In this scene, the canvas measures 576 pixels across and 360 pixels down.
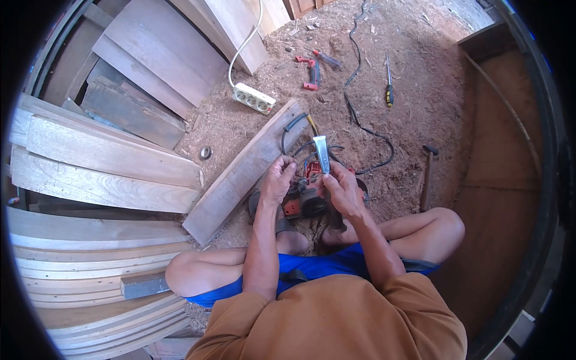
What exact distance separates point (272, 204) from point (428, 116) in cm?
76.6

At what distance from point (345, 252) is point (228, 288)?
13.48 inches

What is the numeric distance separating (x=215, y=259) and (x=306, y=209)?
291 millimetres

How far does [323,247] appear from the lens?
0.642m

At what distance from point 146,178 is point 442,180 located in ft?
3.585

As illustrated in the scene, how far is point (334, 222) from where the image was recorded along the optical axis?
431 mm

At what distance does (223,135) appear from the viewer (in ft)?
2.149

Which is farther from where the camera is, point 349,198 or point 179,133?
point 179,133

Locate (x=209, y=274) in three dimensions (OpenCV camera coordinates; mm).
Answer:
(-187, 217, 371)

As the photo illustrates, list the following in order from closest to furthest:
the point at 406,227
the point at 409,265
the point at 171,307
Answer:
the point at 409,265, the point at 406,227, the point at 171,307

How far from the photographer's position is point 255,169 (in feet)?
1.848

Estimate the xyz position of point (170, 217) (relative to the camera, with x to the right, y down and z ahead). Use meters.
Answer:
(-0.515, 0.152, 0.681)

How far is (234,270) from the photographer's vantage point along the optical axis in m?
0.411

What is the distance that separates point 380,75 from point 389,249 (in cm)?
70.0

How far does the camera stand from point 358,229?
368 mm

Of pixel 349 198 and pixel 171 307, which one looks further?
pixel 171 307

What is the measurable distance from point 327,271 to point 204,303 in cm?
32.3

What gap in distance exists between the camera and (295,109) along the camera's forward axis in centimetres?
56.3

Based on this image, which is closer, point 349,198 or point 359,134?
point 349,198

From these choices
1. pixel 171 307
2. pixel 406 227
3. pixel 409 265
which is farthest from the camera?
pixel 171 307

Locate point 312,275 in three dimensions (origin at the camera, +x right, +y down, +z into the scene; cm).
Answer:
(6.0, 22.4, 40.7)

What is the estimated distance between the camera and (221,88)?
65.0 cm

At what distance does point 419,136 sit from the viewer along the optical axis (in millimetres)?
626
